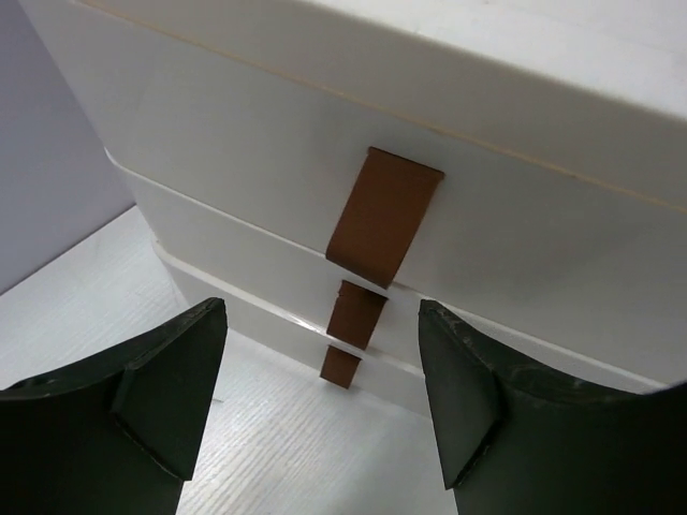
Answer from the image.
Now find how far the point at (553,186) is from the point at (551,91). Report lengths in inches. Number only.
1.0
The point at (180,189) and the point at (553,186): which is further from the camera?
point at (180,189)
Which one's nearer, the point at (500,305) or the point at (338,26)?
point at (338,26)
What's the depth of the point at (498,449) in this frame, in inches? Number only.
2.9
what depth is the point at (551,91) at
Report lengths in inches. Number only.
3.1
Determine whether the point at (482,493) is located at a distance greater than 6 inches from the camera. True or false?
False
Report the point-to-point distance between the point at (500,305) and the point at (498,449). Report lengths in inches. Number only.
2.9
